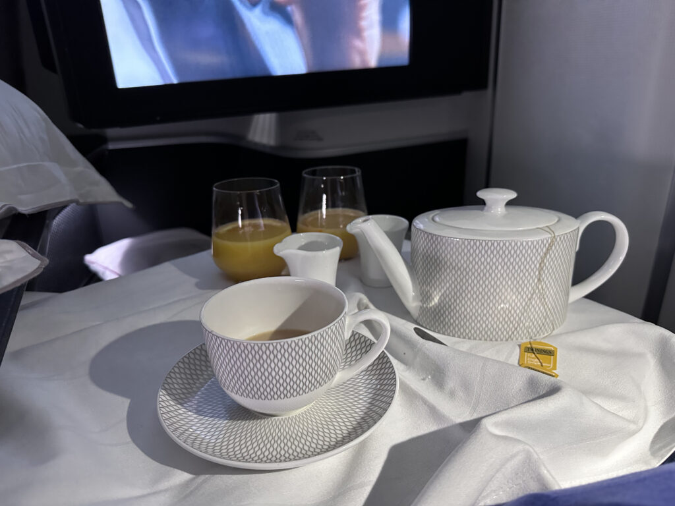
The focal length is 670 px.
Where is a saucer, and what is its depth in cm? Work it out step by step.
Position in the image: (264, 433)
Endpoints: (161, 421), (390, 404)
Size in the image = √((390 - 161)² + (421 - 404)²) = 230 px
Physical size ≈ 14.2 cm
Depth = focal length · physical size / size in the image = 670 · 14.2 / 230 = 41.4 cm
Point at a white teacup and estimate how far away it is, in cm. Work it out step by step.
Position in the image: (285, 356)
Endpoints: (206, 345), (389, 333)
Size in the image = √((389 - 206)² + (345 - 333)²) = 183 px
Physical size ≈ 11.2 cm
Depth = focal length · physical size / size in the image = 670 · 11.2 / 183 = 41.0 cm
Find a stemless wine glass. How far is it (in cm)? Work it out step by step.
Position in the image: (248, 227)
Endpoints: (246, 280), (249, 177)
Size in the image = √((249 - 246)² + (280 - 177)²) = 103 px
Physical size ≈ 9.2 cm
Depth = focal length · physical size / size in the image = 670 · 9.2 / 103 = 59.8 cm
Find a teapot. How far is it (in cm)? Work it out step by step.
Position in the image: (490, 267)
Endpoints: (383, 267), (622, 261)
Size in the image = √((622 - 383)² + (267 - 261)²) = 239 px
Physical size ≈ 17.9 cm
Depth = focal length · physical size / size in the image = 670 · 17.9 / 239 = 50.2 cm
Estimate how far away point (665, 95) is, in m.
0.602
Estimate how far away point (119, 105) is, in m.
0.625
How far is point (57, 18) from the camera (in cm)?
57.2
